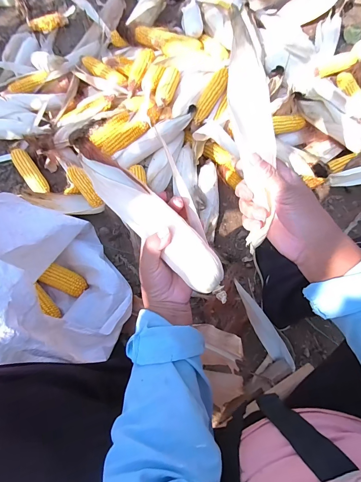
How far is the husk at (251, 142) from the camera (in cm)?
33.1
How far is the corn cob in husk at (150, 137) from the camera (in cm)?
75.9
